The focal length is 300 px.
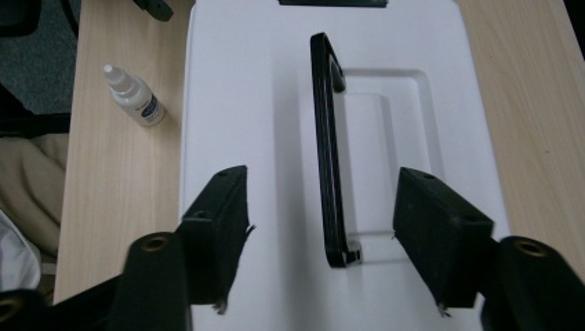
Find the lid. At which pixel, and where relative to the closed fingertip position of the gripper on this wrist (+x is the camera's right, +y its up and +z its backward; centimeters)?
(117, 79), offset (-14.9, 7.6, -12.7)

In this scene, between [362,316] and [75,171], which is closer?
[362,316]

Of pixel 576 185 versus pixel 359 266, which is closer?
pixel 359 266

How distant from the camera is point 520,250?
6.5 cm

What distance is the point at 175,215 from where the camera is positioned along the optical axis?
0.944 feet

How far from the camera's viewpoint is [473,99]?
0.599ft

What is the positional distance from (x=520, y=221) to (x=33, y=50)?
1.400 meters

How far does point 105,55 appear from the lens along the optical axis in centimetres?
32.2

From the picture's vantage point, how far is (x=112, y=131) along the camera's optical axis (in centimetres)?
30.2

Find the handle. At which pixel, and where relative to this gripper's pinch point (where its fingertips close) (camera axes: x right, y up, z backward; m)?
[330, 151], offset (0.007, 0.012, -0.012)

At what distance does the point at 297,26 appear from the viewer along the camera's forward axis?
183 millimetres

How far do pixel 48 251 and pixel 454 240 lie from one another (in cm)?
44.6

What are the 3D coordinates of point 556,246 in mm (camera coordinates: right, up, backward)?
(282, -86, -317)

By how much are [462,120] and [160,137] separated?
267 millimetres

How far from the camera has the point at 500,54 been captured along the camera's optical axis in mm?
375

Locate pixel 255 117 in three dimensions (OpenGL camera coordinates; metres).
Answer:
(-0.020, 0.026, -0.165)

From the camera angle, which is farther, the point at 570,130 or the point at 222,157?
the point at 570,130

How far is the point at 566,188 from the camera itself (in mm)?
336

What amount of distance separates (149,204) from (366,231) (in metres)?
0.220
